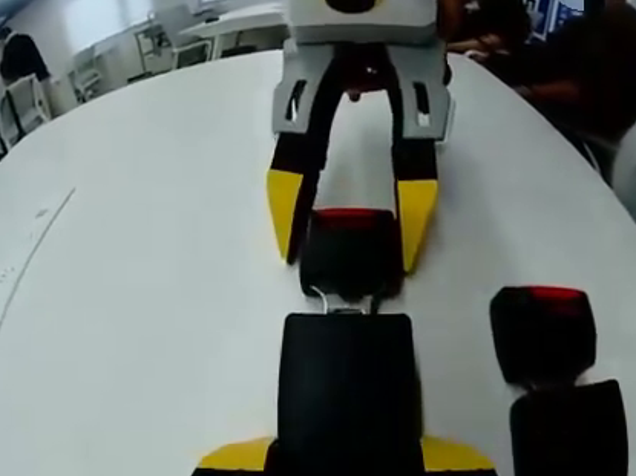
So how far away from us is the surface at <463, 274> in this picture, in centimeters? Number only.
16.6
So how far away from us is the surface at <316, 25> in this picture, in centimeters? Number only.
14.4
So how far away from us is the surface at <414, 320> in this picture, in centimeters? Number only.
14.9
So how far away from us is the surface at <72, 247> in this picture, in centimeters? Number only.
21.5
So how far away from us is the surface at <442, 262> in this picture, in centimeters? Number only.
17.3
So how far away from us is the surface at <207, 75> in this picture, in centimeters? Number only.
49.6
